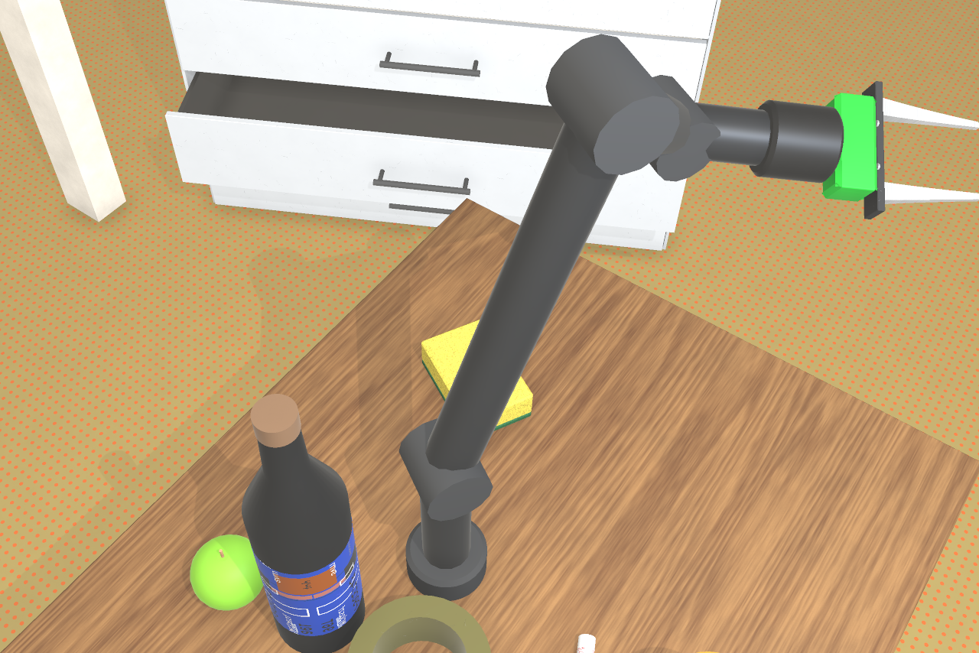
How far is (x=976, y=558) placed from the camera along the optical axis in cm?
170.8

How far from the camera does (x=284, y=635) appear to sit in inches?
34.91

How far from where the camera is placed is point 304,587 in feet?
2.61

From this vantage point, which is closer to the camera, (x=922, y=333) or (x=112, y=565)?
(x=112, y=565)

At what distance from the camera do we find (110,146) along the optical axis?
2257 millimetres

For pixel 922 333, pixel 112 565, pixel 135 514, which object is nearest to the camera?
pixel 112 565

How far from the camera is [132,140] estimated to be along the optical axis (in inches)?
89.39

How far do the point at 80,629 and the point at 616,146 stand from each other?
629mm

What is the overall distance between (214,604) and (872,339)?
4.764ft

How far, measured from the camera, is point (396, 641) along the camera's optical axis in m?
0.89

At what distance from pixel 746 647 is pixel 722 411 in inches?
9.45

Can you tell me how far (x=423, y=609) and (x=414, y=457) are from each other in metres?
0.14

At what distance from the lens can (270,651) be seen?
2.942 feet

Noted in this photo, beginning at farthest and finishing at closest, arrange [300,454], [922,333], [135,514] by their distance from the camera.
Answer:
[922,333] > [135,514] > [300,454]

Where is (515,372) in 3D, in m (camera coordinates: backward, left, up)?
(-0.726, -0.018, -0.031)

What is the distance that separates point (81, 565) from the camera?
1663 mm

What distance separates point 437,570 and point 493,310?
12.07 inches

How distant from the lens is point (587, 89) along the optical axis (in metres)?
0.58

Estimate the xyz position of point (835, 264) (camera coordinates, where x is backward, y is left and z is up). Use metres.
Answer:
(-2.098, -0.673, 0.121)

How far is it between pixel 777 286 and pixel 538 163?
1.848 feet

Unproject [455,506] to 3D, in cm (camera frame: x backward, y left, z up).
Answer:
(-81.1, 2.6, -13.5)

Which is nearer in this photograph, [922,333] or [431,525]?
[431,525]
